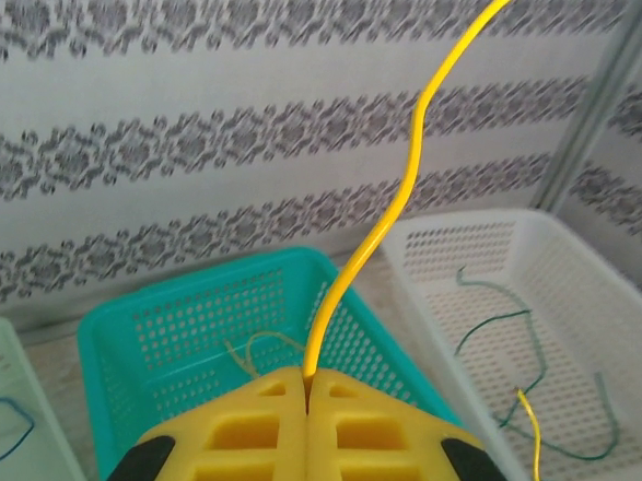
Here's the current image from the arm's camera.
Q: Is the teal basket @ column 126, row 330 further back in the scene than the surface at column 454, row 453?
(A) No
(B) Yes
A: B
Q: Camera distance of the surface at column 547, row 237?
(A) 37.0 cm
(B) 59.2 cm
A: B
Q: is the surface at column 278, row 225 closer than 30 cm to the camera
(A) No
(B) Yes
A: A
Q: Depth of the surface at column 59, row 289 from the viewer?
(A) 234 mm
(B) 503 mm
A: B
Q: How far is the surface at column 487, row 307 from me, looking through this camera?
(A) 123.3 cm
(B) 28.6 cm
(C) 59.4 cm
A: C
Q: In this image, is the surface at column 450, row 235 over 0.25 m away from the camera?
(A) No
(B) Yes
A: B
